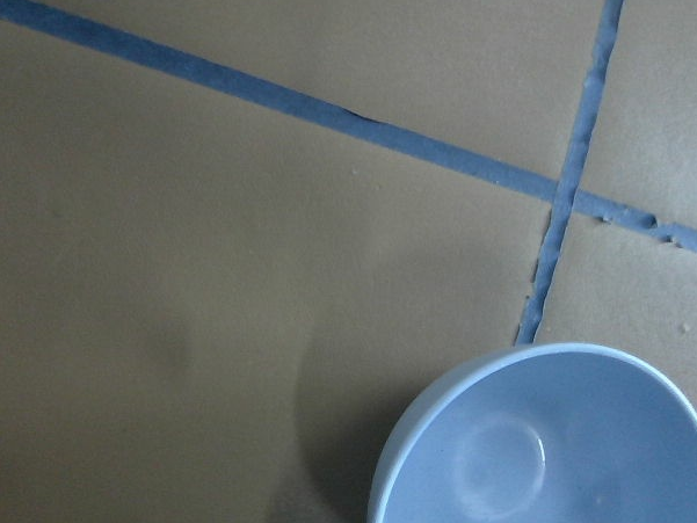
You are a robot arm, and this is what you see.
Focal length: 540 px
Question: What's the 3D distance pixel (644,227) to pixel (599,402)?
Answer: About 3.4 inches.

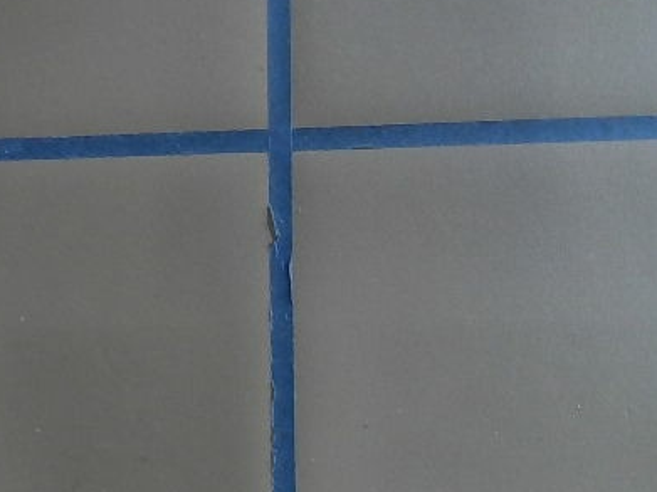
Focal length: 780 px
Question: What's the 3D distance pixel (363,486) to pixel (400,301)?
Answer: About 3.2 inches.

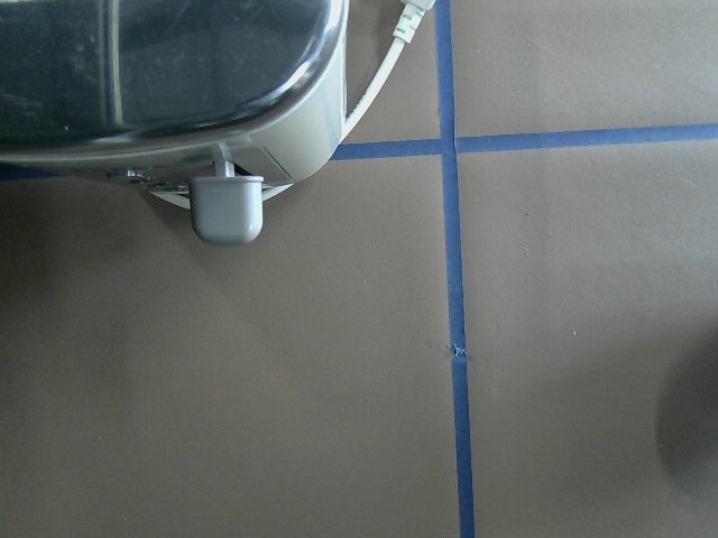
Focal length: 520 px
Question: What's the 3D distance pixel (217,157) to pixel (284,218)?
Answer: About 5.9 inches.

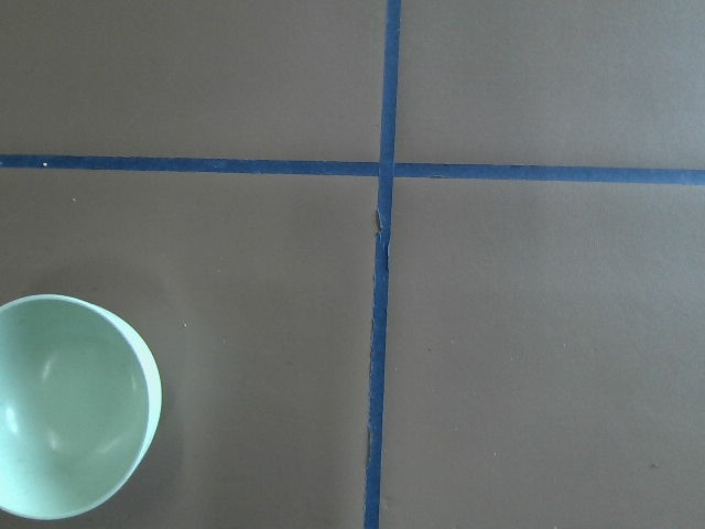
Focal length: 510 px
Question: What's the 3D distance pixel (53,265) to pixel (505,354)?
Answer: About 13.0 inches.

